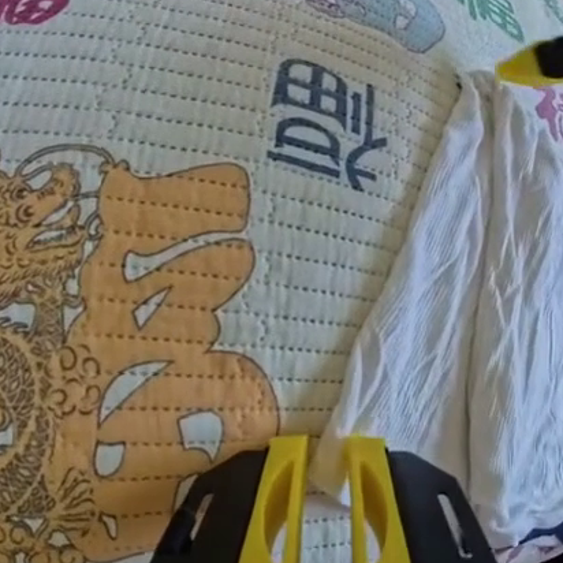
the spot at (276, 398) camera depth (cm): 15
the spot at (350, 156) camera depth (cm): 18
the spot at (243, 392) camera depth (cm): 14
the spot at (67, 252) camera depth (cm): 13
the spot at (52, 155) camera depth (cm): 13
